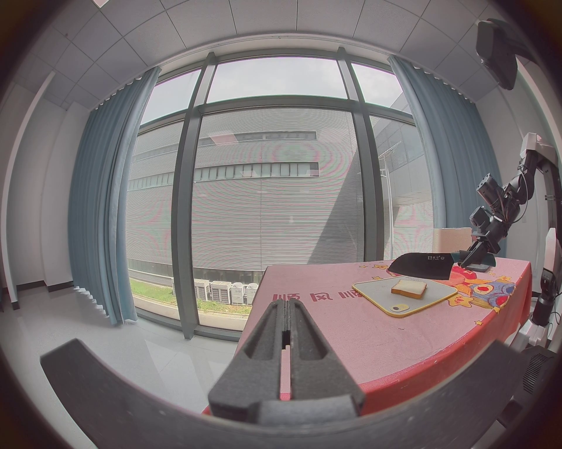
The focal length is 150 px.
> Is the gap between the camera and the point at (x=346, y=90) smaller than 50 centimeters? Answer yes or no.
No.
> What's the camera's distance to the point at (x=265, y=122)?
108.5 centimeters.
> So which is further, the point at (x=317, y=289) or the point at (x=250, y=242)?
The point at (x=250, y=242).
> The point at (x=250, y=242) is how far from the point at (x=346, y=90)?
162.5 centimeters.
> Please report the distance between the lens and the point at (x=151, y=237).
103.5 centimeters.
